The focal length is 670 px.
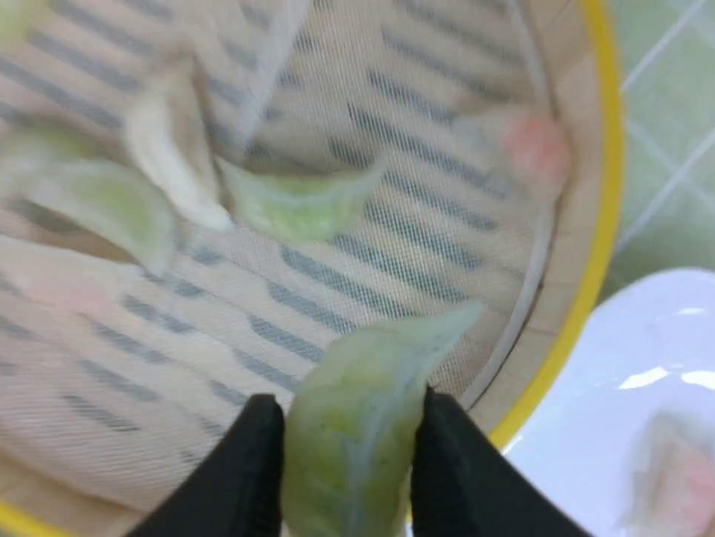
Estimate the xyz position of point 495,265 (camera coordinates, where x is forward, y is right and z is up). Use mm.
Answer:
(243, 50, 1)

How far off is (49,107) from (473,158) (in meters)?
0.151

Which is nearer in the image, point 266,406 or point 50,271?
point 266,406

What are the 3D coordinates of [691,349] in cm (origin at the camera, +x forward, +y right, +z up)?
(27.1, 13.2, -3.2)

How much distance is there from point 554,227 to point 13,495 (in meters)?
0.195

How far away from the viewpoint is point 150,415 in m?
0.235

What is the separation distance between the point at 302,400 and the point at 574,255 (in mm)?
140

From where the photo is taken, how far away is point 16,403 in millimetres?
224

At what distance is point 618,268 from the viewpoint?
27.6 cm

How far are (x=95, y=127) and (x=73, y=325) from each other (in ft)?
0.227

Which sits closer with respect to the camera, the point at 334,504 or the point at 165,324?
the point at 334,504

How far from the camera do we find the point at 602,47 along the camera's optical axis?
210mm

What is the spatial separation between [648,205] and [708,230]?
26mm

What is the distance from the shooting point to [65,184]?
227 millimetres

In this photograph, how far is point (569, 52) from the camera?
0.722ft

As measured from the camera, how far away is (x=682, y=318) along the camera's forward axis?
264 millimetres

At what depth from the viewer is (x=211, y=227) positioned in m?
0.238

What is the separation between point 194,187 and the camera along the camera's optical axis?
0.762 ft

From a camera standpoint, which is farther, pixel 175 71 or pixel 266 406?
pixel 175 71

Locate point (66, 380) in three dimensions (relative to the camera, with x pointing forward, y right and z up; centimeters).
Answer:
(23.0, -10.1, -3.9)

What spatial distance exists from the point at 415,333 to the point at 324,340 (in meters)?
0.132
